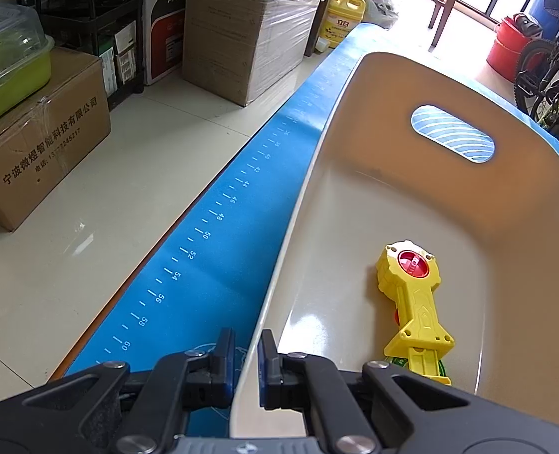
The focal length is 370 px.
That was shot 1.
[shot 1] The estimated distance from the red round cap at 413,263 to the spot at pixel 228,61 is 0.889 m.
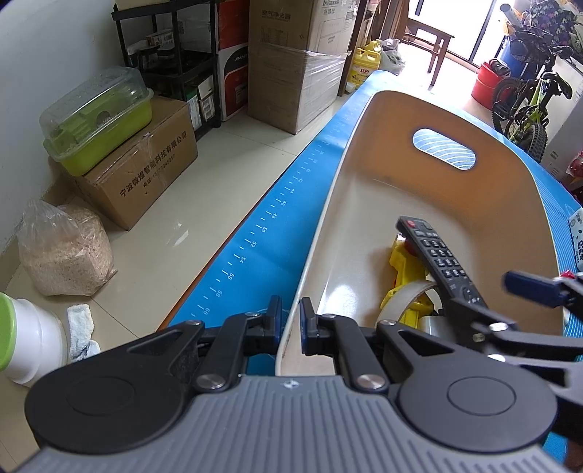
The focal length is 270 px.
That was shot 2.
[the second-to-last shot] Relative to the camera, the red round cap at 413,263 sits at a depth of 0.255 m.
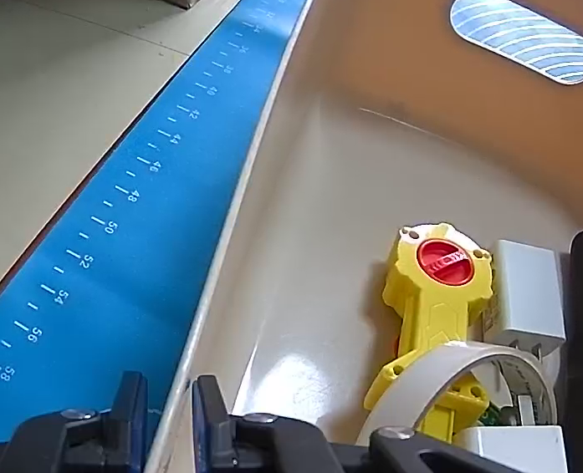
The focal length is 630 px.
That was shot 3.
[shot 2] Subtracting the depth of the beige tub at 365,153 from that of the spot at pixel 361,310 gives -0.058 m.
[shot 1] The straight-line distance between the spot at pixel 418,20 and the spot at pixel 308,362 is 2.324 m.
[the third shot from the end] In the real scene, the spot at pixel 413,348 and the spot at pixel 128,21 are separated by 0.973 m, point to point.
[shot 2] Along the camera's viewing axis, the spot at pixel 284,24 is 0.671 m out.
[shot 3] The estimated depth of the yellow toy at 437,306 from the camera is 0.241 m.
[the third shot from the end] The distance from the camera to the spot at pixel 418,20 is 1.860 m.
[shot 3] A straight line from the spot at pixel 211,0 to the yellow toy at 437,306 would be 0.962 m long.
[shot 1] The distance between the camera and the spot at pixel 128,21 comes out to 0.804 m.
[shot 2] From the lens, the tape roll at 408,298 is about 0.183 m away.
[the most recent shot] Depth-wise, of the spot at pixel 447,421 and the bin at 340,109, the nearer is the spot at pixel 447,421.
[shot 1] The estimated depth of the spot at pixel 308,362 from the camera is 0.100 m.
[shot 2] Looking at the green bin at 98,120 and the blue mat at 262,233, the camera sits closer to the blue mat.
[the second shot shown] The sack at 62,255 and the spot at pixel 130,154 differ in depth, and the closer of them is the sack at 62,255.
